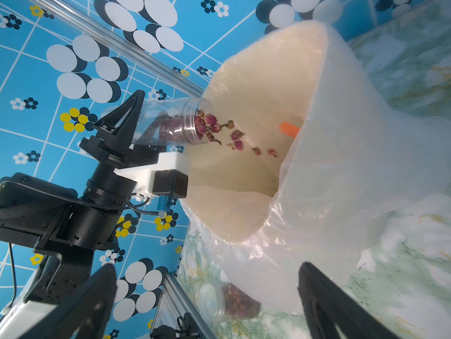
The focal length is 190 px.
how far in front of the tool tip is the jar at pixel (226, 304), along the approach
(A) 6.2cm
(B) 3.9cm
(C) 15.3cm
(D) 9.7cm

C

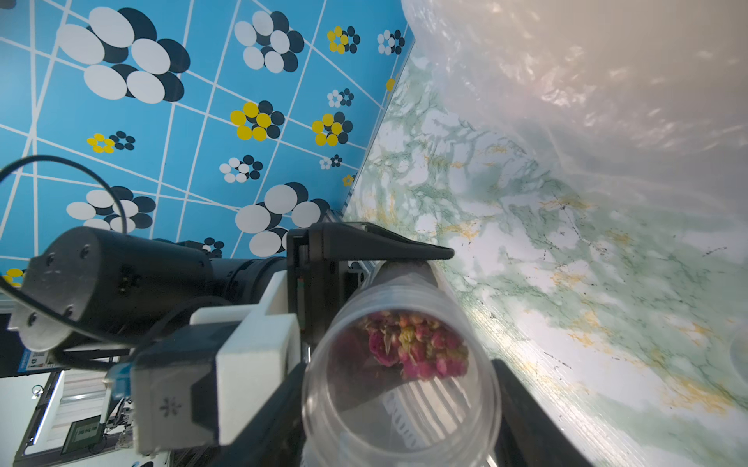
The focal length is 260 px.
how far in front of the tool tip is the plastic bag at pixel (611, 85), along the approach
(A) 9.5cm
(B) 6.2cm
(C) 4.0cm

C

